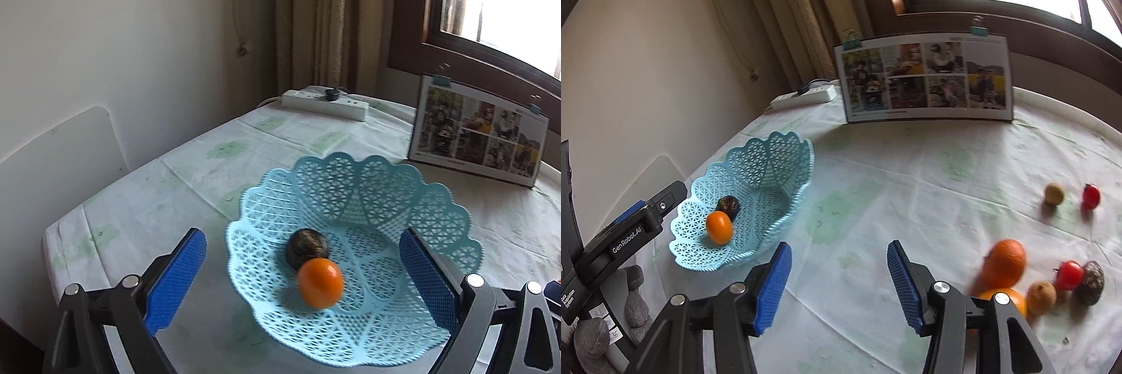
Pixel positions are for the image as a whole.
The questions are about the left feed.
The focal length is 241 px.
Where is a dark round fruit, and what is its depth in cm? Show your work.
Pixel: (306, 246)
Edges: (284, 257), (325, 238)
Span in pixels = √((325 - 284)² + (257 - 238)²) = 45 px
Real span ≈ 4.0 cm
Distance from the camera = focal length × real span / span in pixels = 241 × 4.0 / 45 = 21.4 cm
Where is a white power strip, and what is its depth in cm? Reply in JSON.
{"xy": [322, 102], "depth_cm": 49.3}
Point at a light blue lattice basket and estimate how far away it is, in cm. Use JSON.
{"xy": [382, 189], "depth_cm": 25.9}
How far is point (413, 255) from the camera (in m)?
0.090
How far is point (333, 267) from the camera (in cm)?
16.8
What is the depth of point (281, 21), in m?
0.720
